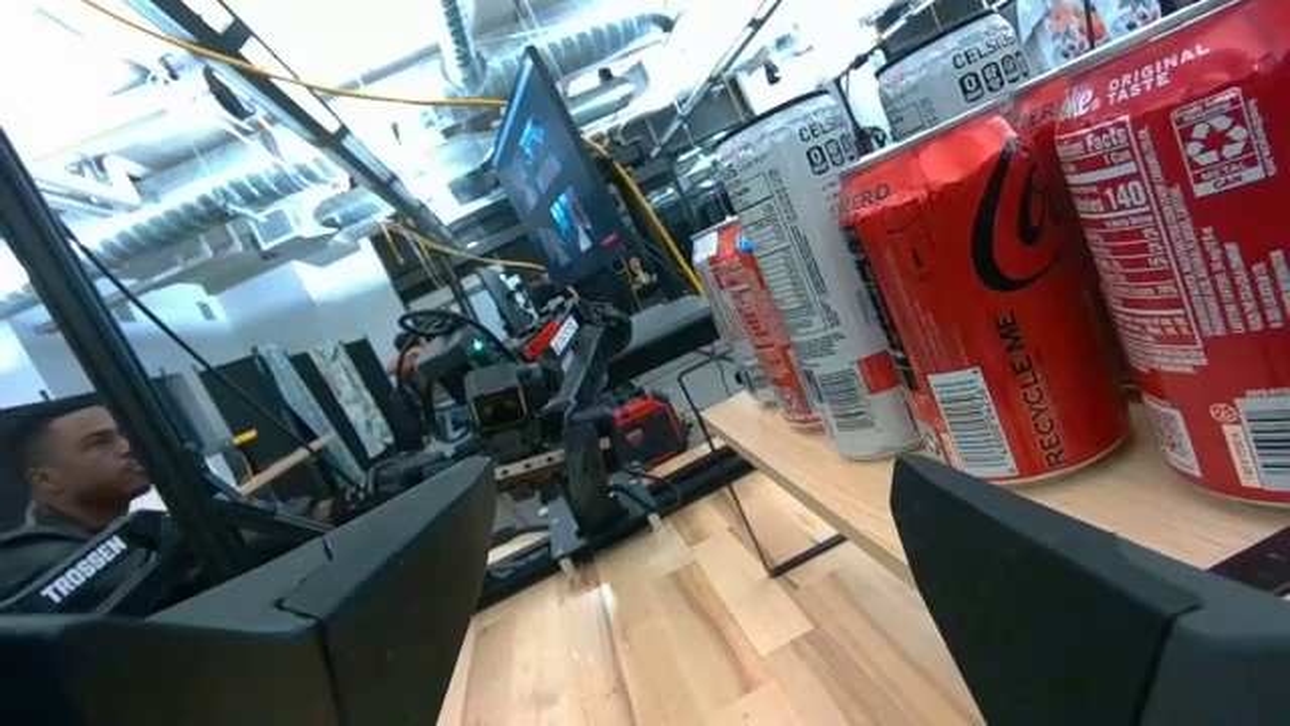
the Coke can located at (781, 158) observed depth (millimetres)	249
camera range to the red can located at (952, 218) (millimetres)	194
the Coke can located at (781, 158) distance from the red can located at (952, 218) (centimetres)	8
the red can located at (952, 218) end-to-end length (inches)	5
